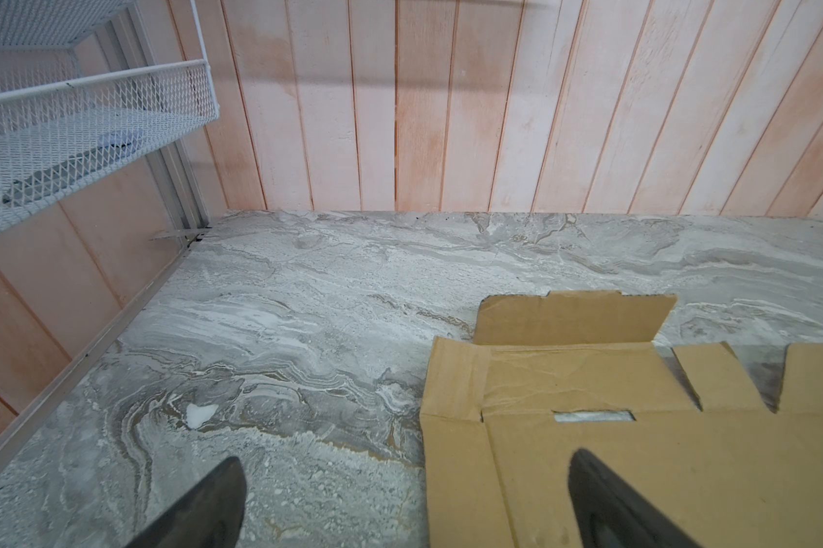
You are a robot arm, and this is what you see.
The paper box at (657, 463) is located 8.1 inches from the end effector's fingertips.
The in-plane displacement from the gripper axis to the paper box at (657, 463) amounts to 6.4 inches right and 4.0 inches down.
